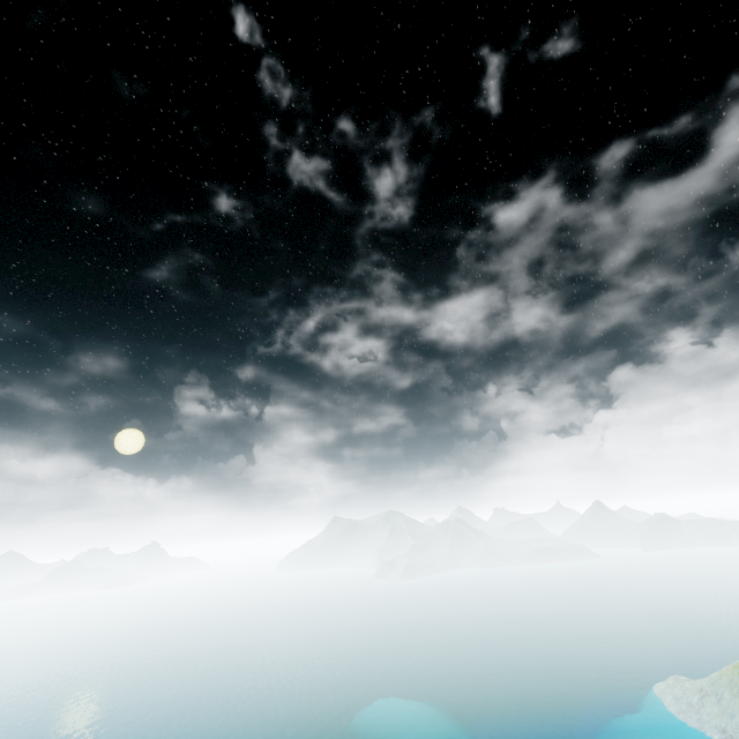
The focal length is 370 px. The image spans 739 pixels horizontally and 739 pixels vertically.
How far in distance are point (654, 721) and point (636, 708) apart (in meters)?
14.2

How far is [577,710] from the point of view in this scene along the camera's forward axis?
79.8m

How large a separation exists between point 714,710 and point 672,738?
8064 mm

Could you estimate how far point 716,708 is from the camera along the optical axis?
195 ft

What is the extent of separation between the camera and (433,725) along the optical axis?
235 feet

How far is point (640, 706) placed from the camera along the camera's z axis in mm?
73625

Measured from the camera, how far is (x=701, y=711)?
60781 mm

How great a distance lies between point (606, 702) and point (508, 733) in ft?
76.4

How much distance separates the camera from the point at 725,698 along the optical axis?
59.4m

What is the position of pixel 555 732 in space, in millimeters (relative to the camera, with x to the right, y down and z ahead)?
(36211, 70517, 71750)

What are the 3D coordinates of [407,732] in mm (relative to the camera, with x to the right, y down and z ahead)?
(7160, 69288, 70500)

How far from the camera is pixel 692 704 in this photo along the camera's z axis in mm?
63062

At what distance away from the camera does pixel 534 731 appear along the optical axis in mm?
74312

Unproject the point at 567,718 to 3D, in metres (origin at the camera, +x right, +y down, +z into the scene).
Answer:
(41.70, 73.56, 77.81)

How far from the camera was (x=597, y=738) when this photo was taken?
65250 mm
